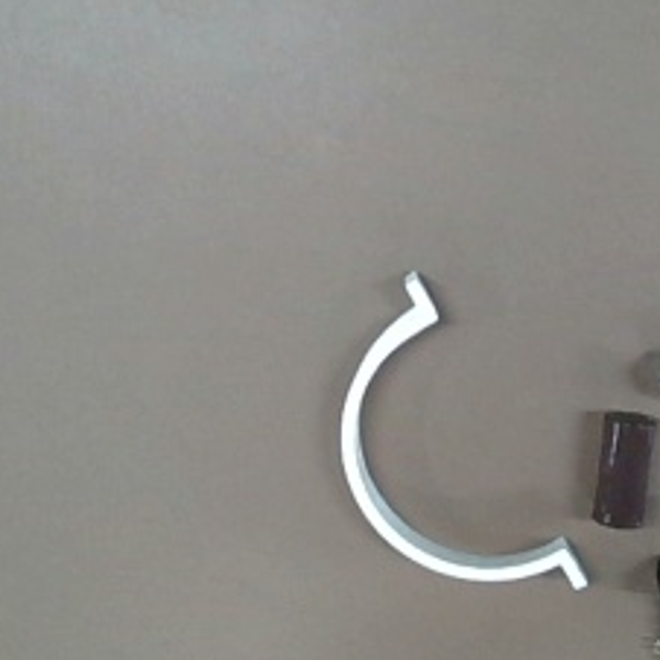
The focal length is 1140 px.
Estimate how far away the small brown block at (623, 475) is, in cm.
63.3
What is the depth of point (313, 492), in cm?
65.8
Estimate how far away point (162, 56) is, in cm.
62.5
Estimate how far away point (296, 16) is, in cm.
61.9
